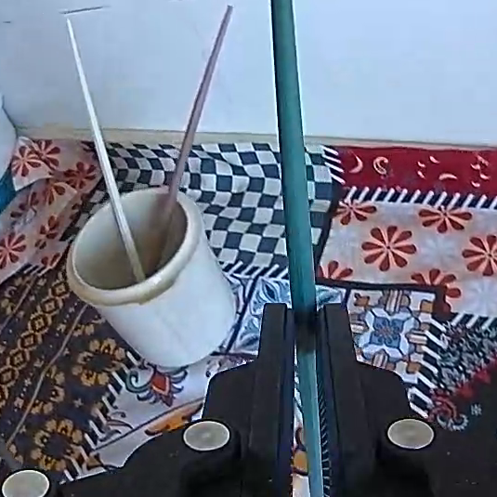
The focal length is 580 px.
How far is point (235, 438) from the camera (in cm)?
7.6
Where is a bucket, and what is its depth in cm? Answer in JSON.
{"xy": [179, 315], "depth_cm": 33.7}
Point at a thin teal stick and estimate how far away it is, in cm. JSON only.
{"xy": [303, 227], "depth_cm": 13.3}
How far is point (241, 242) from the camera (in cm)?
44.2
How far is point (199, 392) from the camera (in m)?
0.36
